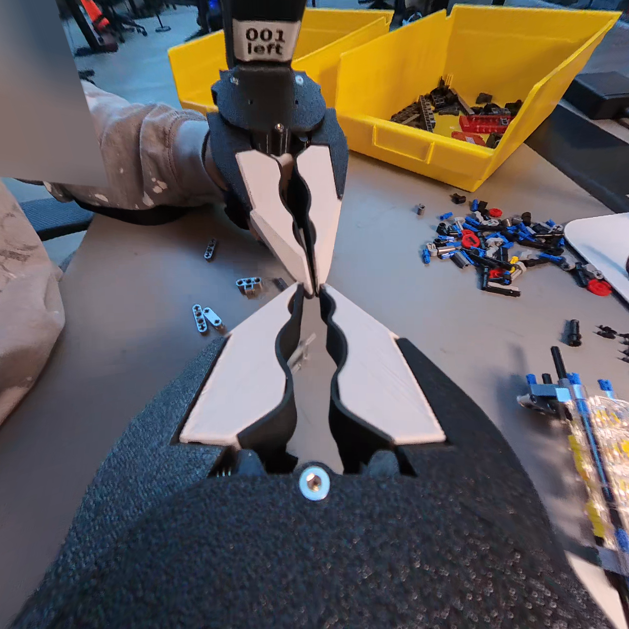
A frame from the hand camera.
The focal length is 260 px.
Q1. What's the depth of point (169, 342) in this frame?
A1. Approximately 222 mm.

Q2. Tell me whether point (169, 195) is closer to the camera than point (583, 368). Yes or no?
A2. No.

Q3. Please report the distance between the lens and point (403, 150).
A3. Approximately 315 mm.

